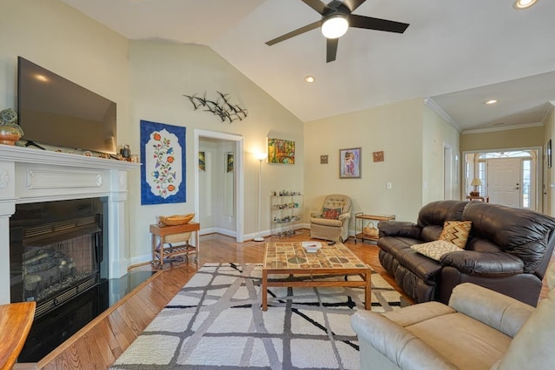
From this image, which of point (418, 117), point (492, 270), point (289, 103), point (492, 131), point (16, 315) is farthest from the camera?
point (492, 131)

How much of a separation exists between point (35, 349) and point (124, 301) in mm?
707

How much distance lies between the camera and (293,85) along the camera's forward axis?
4638mm

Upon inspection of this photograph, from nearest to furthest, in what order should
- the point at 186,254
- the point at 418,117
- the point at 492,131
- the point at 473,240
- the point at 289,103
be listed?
the point at 473,240 < the point at 186,254 < the point at 418,117 < the point at 289,103 < the point at 492,131

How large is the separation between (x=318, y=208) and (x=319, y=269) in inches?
143

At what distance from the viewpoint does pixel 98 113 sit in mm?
2690

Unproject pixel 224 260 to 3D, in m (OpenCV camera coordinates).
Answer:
(-0.77, 1.10, 3.57)

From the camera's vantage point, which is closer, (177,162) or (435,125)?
(177,162)

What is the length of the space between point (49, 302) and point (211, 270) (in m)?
1.52

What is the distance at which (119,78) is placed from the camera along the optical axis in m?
3.13

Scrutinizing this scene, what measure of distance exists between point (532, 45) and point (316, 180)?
381 cm

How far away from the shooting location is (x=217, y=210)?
5493mm

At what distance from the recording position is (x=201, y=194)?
211 inches

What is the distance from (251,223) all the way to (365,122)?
3009 mm

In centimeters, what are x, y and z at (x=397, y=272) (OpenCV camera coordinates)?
(128, 94, 263)

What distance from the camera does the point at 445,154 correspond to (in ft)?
18.4

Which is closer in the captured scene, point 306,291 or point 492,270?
point 492,270

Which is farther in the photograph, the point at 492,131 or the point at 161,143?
the point at 492,131

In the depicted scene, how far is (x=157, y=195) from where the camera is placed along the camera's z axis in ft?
11.8

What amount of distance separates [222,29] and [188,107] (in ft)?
4.06

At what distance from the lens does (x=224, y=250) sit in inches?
160

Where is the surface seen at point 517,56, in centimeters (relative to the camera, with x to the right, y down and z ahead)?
(297, -160, 305)

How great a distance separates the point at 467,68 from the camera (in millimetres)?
3388
